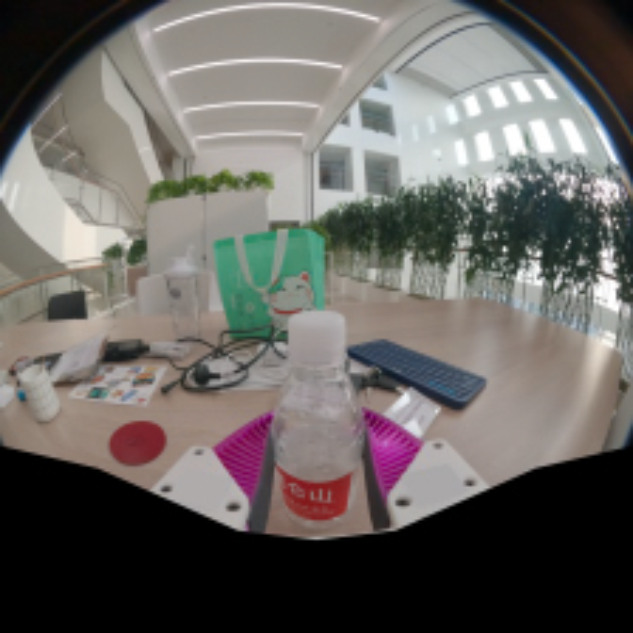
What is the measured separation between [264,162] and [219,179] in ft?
14.96

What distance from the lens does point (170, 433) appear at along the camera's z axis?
241 millimetres

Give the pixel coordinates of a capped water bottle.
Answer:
[317,425]

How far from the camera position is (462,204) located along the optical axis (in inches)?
82.14

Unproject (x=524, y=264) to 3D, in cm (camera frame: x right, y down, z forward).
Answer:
(182.6, -45.1, 155.6)

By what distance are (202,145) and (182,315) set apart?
760.9 centimetres

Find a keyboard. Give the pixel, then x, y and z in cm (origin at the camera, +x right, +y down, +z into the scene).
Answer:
[416,371], at (17.1, 9.8, 39.7)

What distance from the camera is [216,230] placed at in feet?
8.21

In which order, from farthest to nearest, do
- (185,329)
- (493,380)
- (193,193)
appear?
(193,193) → (185,329) → (493,380)

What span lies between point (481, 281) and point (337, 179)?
5.26 m

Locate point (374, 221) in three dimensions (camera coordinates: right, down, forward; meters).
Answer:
(0.844, -1.398, 3.457)

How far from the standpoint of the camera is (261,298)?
1.813 ft

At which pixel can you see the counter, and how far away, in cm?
(495, 340), 54.7 cm

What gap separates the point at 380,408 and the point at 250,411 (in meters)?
0.18

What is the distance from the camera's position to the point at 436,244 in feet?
8.01

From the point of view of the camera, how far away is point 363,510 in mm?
159

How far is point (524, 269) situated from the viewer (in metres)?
1.57

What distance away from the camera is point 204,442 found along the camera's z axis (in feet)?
0.78

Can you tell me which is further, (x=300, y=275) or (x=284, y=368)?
(x=300, y=275)

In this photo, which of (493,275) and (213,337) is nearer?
(213,337)
